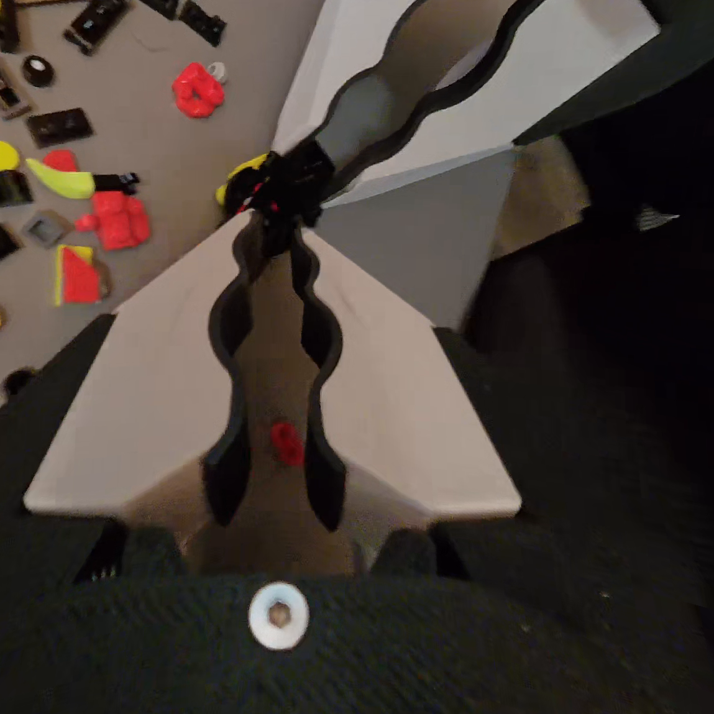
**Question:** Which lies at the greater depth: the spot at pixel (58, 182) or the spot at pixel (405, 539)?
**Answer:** Farther: the spot at pixel (58, 182)

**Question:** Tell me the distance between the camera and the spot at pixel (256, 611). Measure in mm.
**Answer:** 55 millimetres or so.

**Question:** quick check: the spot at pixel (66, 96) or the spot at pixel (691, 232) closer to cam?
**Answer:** The spot at pixel (66, 96), it seems.

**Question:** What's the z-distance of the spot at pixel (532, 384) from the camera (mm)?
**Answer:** 245 millimetres or so.

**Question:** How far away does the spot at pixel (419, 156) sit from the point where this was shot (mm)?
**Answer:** Maybe 146 millimetres.

